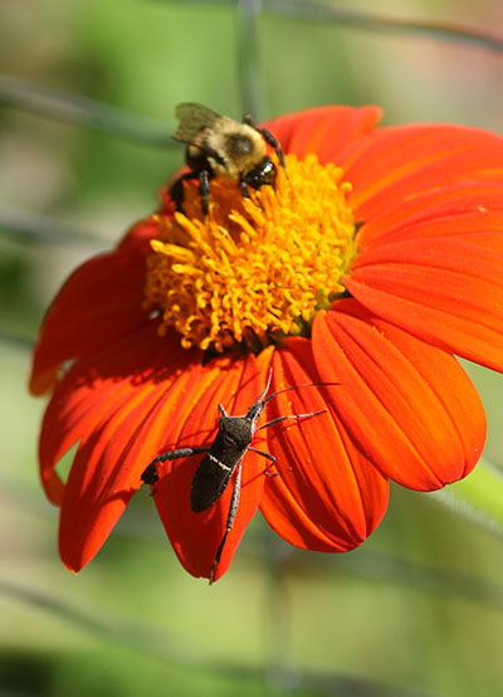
Prompt: What's the real length of the leaf-footed bug, longest dimension? Report lengths in centimetres. Leave out the unit.
Response: 1.8

Prompt: I'd like the distance from the camera to the leaf-footed bug. Report lengths in centimetres. Leave out the unit.
Response: 15.8

